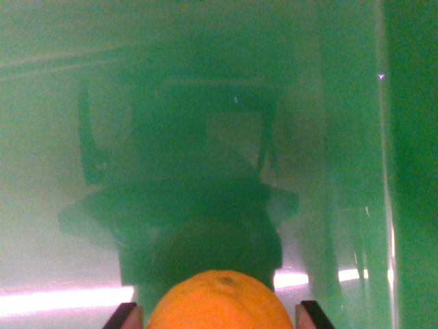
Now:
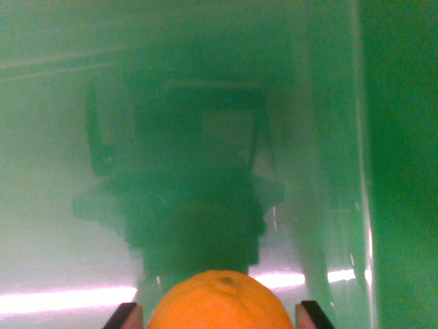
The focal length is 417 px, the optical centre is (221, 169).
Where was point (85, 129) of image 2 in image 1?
[78, 131]
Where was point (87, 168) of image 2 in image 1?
[80, 174]
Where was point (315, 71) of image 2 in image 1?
[329, 68]
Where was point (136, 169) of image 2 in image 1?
[133, 175]
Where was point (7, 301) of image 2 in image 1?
out of view
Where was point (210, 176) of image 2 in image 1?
[214, 183]
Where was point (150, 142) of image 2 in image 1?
[149, 145]
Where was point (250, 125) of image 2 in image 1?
[258, 127]
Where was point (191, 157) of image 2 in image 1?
[194, 162]
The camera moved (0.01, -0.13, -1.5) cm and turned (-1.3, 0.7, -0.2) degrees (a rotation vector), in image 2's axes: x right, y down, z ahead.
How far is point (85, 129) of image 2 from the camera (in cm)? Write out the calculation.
Match in image 1: (78, 131)
Lens distortion: small
Corrected for the turn = (78, 131) rotated by (1.3, -0.7, 0.2) degrees = (72, 121)
Parallax in x = 72 − 85 = -13 px
Pixels from centre = 72 − 221 = -149 px
Depth = (focal length × move right − pixels from centre × move ahead) ÷ parallax = (417 × 0.01 − (-149) × (-1.5)) ÷ (-13) = (4.17 − 223.5) ÷ (-13) = -219.33 ÷ (-13) = 16.9 cm
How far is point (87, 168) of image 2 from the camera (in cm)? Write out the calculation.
Match in image 1: (80, 174)
Lens distortion: small
Corrected for the turn = (80, 174) rotated by (1.3, -0.7, 0.2) degrees = (74, 164)
Parallax in x = 74 − 87 = -13 px
Pixels from centre = 74 − 221 = -147 px
Depth = (focal length × move right − pixels from centre × move ahead) ÷ parallax = (417 × 0.01 − (-147) × (-1.5)) ÷ (-13) = (4.17 − 220.5) ÷ (-13) = -216.33 ÷ (-13) = 16.6 cm
